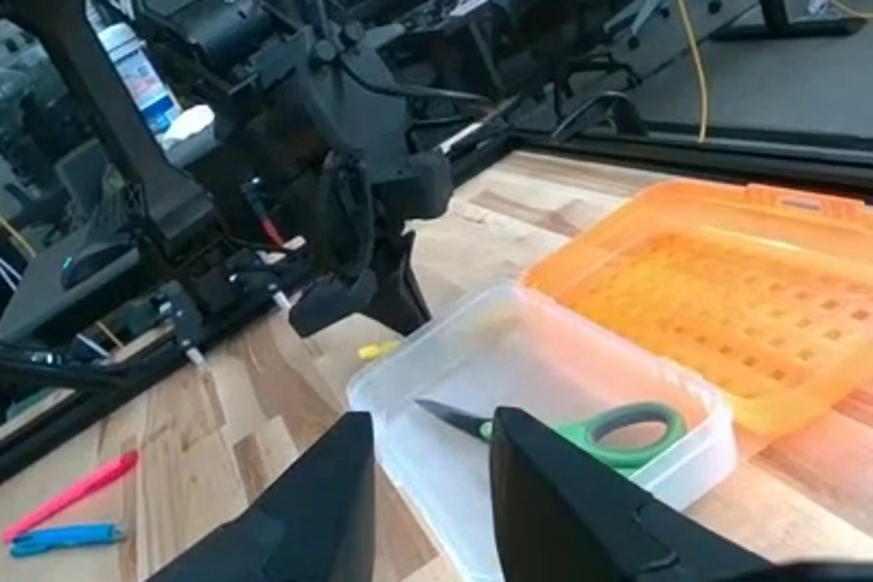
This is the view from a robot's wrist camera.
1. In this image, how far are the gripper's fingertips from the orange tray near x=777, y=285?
351 mm
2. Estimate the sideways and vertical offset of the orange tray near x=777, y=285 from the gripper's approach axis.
right by 217 mm / down by 64 mm
